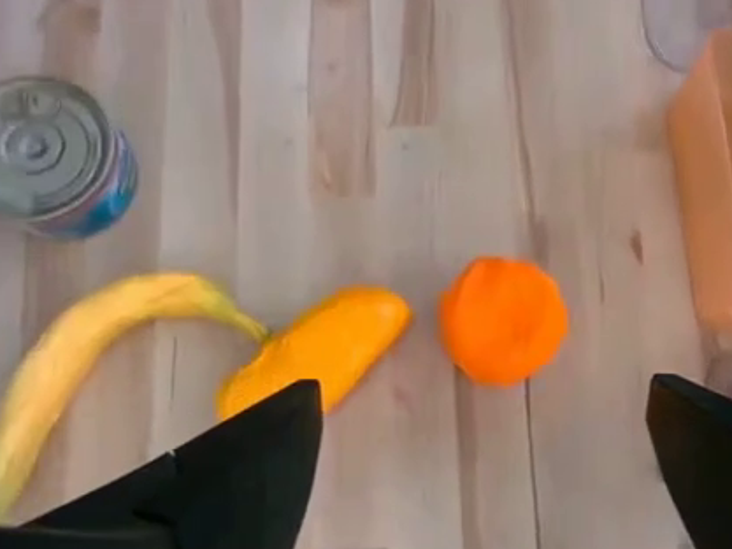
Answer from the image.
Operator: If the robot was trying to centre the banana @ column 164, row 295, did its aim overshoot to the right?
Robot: Yes.
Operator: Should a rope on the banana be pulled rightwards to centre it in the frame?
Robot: Yes.
